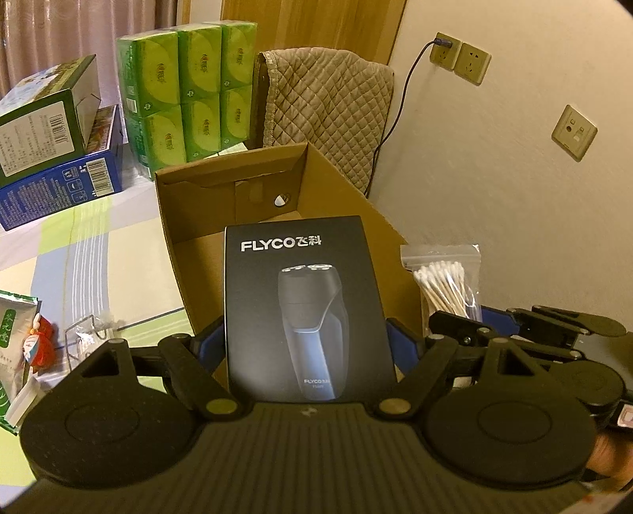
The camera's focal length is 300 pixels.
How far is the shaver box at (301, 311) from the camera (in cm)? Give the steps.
True size ≈ 7.6 cm
Endpoints: (225, 316), (382, 307)
Apparent size = √((382 − 225)² + (316 − 307)²) = 157 px
Distance from the camera = focal length × true size ÷ apparent size = 300 × 7.6 ÷ 157 = 14.5 cm
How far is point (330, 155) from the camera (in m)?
0.822
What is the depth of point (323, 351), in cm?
12.9
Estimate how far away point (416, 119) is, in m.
0.749
